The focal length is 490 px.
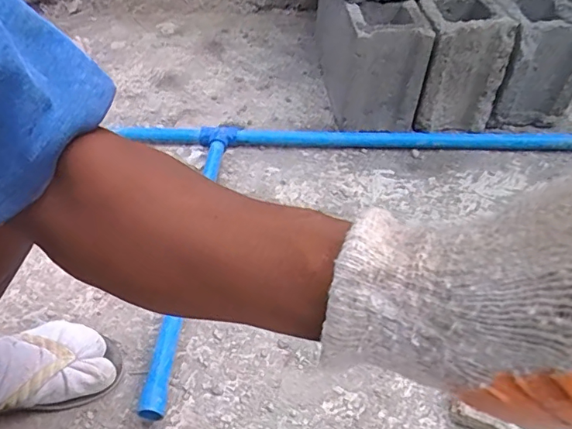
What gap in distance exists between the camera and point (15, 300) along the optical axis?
0.64m

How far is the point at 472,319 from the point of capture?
120 millimetres

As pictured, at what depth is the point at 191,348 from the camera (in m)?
0.59

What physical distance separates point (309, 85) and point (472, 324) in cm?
101.7

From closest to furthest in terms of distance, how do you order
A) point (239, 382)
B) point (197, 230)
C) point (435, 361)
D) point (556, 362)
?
point (556, 362) < point (435, 361) < point (197, 230) < point (239, 382)

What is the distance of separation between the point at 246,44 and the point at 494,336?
47.65 inches

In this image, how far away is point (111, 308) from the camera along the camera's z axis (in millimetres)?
636

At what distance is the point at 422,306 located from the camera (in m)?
0.14

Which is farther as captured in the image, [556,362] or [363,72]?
[363,72]

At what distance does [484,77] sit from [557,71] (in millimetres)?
121

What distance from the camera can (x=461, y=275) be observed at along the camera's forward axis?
12.9 cm

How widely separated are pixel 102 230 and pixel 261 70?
97.2cm

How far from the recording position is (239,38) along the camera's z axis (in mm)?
1246

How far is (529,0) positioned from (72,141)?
955 millimetres

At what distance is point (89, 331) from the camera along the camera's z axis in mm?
572

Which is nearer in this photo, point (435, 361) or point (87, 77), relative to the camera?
point (435, 361)

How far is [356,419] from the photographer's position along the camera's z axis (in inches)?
21.21

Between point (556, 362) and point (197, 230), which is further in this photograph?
point (197, 230)

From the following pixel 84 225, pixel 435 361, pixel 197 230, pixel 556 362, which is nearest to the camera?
pixel 556 362

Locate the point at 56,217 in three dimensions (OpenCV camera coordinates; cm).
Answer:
(-11.6, 0.2, 23.4)

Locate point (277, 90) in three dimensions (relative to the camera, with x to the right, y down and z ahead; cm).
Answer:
(-2.3, -26.4, 106.1)

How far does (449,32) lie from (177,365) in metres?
0.66

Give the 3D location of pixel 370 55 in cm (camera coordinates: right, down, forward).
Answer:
(13.4, -26.0, 83.5)
